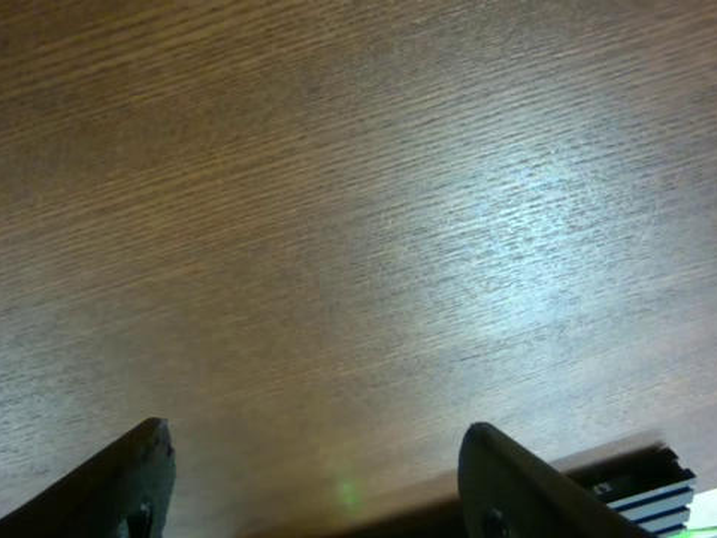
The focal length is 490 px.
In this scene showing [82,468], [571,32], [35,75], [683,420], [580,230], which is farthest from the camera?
[683,420]

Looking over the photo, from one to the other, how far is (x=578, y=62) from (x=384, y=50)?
7.2cm

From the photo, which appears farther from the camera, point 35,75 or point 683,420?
point 683,420

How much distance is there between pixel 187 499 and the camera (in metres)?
0.253

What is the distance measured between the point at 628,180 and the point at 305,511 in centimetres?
23.6

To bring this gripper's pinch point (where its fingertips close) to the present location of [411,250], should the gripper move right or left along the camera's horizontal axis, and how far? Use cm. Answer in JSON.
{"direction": "right", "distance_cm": 3.0}

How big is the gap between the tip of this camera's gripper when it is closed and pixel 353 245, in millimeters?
112

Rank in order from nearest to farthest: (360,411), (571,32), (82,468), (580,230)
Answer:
1. (82,468)
2. (571,32)
3. (580,230)
4. (360,411)

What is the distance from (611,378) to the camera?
10.60 inches

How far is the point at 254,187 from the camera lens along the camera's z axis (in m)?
0.177

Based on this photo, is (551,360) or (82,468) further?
(551,360)

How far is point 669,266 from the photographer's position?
237 millimetres

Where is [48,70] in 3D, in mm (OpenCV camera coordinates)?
(-98, -63, 144)

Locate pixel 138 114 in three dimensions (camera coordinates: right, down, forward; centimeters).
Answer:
(-7.4, -5.2, 15.6)

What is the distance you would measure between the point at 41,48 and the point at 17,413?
158 mm

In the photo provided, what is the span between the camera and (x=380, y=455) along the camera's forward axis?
0.264 meters

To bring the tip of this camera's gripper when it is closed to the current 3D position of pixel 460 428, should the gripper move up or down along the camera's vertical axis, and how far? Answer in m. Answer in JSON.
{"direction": "down", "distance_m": 0.051}

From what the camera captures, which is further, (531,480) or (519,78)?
(519,78)

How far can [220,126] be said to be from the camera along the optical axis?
0.164 metres

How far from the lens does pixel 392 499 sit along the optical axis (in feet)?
0.939

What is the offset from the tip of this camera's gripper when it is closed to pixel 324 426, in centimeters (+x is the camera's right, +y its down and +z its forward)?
(-0.9, 4.5, 15.0)

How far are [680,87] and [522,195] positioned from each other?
0.068 m

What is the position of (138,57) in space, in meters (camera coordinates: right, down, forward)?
(-0.070, -0.068, 0.148)

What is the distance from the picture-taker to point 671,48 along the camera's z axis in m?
0.185

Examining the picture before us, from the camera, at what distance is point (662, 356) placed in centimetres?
26.8

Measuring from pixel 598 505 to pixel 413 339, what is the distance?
16.3 cm

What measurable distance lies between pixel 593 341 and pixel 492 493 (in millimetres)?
195
